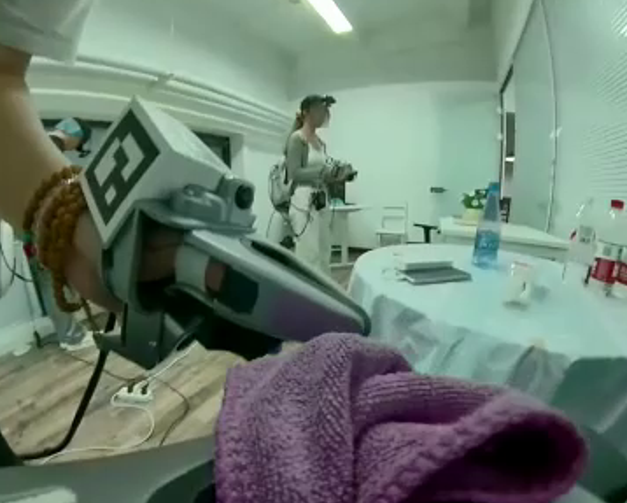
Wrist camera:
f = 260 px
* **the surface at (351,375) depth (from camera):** 74mm
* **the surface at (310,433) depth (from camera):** 57mm
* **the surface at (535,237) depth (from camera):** 985mm
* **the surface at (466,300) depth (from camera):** 428mm
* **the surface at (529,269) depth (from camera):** 419mm
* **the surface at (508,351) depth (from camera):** 286mm
